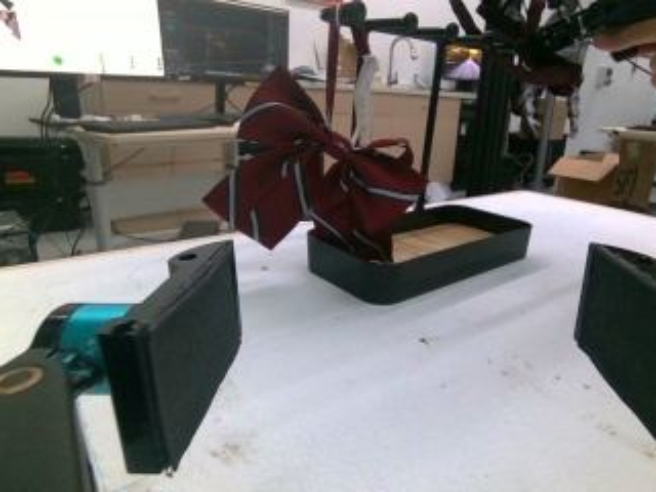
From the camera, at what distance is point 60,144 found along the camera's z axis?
2378mm

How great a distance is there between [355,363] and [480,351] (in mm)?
74

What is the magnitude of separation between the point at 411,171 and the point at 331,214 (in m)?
0.06

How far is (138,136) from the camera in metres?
1.33

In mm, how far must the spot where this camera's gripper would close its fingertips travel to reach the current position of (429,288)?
221

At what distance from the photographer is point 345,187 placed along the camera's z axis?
0.31 metres

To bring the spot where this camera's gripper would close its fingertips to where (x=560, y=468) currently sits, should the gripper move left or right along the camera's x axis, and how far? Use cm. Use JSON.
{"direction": "right", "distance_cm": 7.3}

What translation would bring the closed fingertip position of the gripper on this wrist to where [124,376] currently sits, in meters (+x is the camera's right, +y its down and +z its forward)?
(-0.048, 0.011, -0.047)

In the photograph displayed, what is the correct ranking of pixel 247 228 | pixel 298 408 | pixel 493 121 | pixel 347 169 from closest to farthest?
pixel 298 408, pixel 347 169, pixel 247 228, pixel 493 121

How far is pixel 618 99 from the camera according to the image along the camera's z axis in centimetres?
410.5

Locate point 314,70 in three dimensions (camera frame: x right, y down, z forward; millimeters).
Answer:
(-86, -1203, 3067)

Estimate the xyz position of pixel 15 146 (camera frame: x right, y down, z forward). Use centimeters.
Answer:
(-153.0, -48.9, 231.1)

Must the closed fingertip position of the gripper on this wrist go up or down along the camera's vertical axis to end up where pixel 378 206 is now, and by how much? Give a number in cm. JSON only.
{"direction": "up", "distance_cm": 3.5}

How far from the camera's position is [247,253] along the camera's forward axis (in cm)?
40.1

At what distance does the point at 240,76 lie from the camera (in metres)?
1.92

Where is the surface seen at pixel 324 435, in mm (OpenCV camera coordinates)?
(-1, 80, 188)

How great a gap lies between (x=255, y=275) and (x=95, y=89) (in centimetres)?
239.5

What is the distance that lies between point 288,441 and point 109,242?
178.8 centimetres

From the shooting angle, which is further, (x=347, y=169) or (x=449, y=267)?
(x=449, y=267)

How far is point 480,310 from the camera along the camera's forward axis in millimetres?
299

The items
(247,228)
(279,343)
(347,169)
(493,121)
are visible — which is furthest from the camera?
(493,121)

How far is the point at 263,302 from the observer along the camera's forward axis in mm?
307

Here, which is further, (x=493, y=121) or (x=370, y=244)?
(x=493, y=121)

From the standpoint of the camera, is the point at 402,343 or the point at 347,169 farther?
the point at 347,169

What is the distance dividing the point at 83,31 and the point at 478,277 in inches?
63.76

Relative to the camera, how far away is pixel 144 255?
390 millimetres

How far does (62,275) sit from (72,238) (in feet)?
7.89
